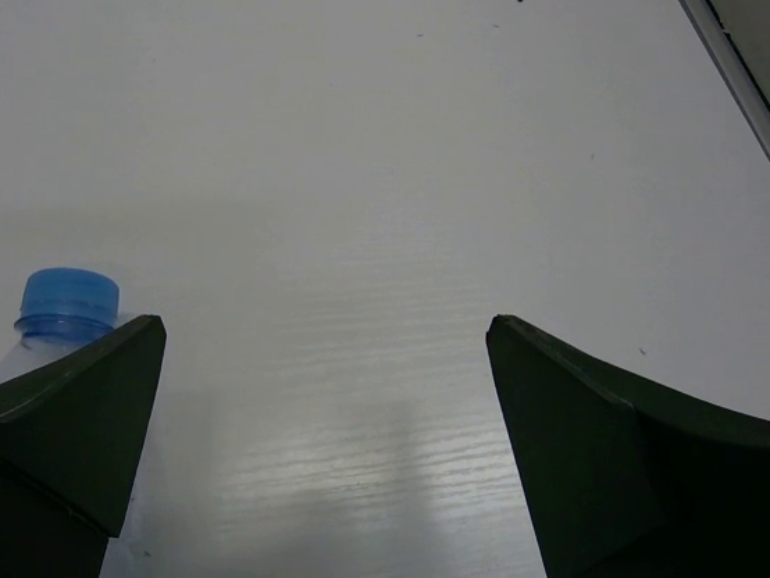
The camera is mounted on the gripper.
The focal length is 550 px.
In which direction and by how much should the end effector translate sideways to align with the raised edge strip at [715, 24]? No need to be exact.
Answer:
24 cm to the right or so.
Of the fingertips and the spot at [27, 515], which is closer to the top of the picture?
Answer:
The fingertips are nearer the top of the picture than the spot at [27, 515].
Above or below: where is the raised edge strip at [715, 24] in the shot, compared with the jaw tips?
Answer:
In the shot, the raised edge strip at [715, 24] is above the jaw tips.
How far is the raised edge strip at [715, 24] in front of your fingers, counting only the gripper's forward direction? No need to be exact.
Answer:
24 cm more.
